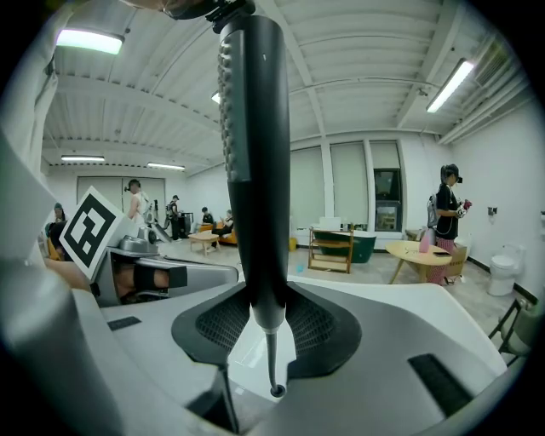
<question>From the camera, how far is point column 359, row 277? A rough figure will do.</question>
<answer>164 centimeters</answer>
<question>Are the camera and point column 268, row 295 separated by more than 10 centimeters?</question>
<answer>Nope</answer>
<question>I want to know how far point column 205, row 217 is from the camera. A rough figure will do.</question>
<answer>428 centimeters</answer>
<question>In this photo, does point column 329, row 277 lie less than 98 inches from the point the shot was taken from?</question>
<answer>Yep</answer>
